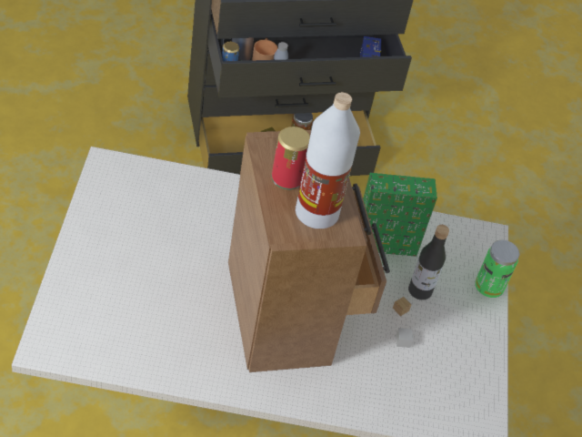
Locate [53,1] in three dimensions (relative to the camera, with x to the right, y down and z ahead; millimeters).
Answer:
(-981, -895, 4456)

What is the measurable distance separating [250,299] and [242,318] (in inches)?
5.08

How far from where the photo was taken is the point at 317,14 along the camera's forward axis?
3469 mm

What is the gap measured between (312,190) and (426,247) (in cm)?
53.4

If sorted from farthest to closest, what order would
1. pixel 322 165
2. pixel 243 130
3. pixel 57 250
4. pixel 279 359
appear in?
pixel 243 130, pixel 57 250, pixel 279 359, pixel 322 165

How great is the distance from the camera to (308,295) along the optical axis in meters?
2.212

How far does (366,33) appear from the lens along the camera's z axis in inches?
140.67

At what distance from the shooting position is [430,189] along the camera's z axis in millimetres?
2531

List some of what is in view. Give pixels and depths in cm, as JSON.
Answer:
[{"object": "block", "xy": [402, 306], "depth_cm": 254.3}, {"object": "box", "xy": [400, 210], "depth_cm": 255.2}]

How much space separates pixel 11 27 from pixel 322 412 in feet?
8.460

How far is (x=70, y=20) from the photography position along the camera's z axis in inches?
172.98

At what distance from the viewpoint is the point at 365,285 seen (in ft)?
7.487

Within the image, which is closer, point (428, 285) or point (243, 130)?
point (428, 285)

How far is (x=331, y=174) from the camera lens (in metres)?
2.008

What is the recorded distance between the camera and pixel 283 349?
2353 mm

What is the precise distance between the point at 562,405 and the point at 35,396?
1.672 meters

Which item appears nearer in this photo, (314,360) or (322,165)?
(322,165)

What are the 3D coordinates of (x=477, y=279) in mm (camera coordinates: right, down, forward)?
(454, 149, 2623)
